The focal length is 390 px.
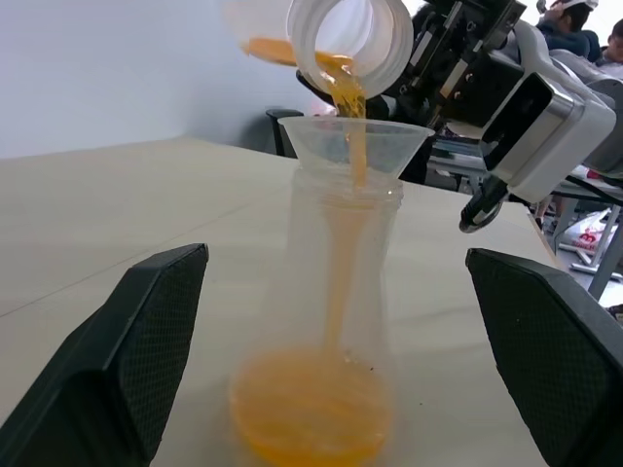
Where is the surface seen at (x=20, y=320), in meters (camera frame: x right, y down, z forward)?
(-0.185, 0.055, 0.241)

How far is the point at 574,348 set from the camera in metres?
0.06

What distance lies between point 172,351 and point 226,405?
134 mm

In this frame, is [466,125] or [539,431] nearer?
[539,431]

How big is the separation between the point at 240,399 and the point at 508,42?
0.22 m

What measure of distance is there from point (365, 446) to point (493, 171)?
5.72 inches

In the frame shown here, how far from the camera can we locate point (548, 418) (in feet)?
0.22

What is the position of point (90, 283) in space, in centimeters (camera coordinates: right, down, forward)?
(-16.9, 3.8, 29.1)

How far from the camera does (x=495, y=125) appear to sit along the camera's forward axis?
182 mm

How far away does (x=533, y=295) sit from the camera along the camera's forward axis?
73 millimetres

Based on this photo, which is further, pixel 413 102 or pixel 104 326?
pixel 413 102

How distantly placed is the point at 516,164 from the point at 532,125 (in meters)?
0.02

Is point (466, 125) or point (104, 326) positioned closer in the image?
point (104, 326)

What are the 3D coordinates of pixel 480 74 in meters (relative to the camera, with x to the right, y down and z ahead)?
(0.075, -0.071, 0.170)

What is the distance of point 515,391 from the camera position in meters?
0.08

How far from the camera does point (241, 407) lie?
7.59 inches

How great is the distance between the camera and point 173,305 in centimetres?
7.7

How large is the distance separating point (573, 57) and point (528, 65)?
0.175 feet

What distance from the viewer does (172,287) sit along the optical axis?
0.251 ft

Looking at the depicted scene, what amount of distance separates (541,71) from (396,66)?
6.5 centimetres

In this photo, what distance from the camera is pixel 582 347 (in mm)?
62
